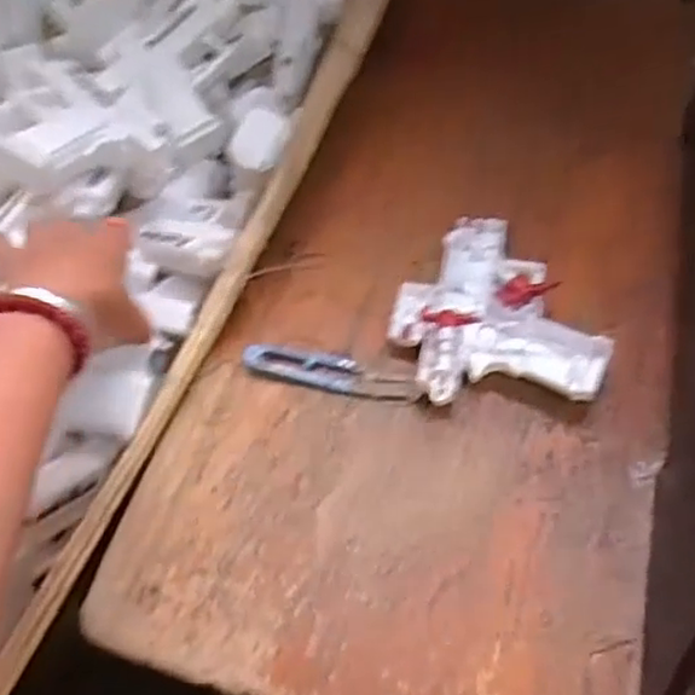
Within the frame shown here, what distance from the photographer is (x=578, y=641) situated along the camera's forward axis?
405mm

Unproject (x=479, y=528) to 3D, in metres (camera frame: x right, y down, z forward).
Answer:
(0.072, 0.100, 0.440)

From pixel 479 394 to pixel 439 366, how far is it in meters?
0.033

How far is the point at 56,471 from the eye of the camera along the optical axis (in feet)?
1.630

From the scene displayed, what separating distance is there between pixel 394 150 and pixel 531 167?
10.6 cm

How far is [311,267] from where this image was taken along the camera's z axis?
545mm

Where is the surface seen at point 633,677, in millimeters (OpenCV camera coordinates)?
(141, 162, 394)

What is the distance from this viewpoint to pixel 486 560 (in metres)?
0.430

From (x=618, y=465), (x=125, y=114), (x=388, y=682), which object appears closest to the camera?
(x=388, y=682)

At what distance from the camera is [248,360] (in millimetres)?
497

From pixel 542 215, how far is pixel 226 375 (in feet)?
0.869

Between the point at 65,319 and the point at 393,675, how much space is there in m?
0.237

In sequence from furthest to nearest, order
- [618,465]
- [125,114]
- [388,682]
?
[125,114] → [618,465] → [388,682]

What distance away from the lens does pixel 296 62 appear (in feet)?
2.119

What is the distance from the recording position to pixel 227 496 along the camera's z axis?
45.0cm

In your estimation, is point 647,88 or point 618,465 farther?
point 647,88

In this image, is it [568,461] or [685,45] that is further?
[685,45]

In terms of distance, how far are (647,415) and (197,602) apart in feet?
0.917

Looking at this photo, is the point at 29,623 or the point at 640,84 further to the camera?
the point at 640,84

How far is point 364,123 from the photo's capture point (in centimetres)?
63.6

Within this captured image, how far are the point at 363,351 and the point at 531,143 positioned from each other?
24.2 centimetres

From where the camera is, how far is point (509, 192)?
605 mm

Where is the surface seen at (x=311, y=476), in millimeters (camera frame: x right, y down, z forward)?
(-21, 74, 458)
